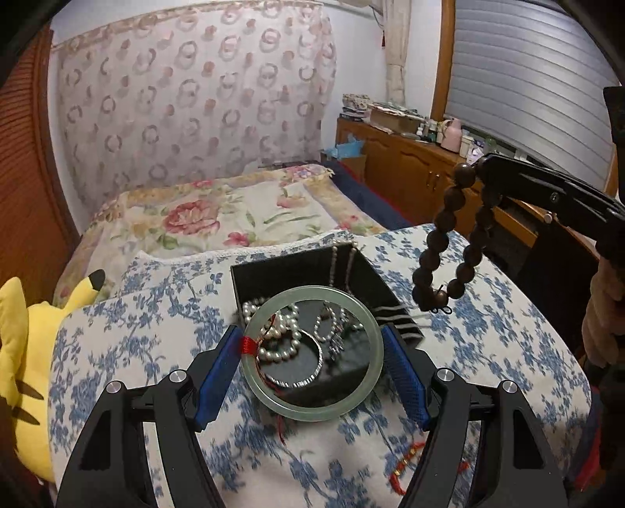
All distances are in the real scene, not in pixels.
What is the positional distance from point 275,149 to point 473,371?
2.068 m

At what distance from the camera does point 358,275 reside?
248mm

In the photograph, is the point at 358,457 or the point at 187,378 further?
the point at 358,457

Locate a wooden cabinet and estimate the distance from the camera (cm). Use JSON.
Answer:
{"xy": [410, 172], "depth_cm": 143.1}

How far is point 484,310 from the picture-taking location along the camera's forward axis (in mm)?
264

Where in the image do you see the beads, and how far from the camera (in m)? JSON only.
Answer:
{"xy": [443, 244], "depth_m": 0.123}

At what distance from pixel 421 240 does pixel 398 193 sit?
1379mm

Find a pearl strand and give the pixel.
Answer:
[279, 348]

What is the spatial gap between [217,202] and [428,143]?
1.435 meters

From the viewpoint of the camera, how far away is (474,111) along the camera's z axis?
1.191m

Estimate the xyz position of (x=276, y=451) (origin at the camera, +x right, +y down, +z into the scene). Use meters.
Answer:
(-0.028, 0.143, 0.144)

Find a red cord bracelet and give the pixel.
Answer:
[410, 465]

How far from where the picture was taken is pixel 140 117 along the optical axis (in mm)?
1167

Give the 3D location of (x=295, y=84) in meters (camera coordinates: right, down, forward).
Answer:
(-0.136, -1.471, 1.541)

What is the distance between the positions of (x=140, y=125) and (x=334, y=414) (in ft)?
6.624

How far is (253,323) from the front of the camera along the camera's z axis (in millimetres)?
121

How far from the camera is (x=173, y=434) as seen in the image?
4.7 centimetres

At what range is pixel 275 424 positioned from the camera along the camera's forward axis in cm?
16.2

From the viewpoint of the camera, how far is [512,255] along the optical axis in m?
1.103

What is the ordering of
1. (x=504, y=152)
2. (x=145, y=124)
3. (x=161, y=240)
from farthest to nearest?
(x=145, y=124) > (x=504, y=152) > (x=161, y=240)

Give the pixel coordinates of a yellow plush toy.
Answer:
[16,352]

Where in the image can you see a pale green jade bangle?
(313, 412)

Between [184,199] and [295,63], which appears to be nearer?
[184,199]
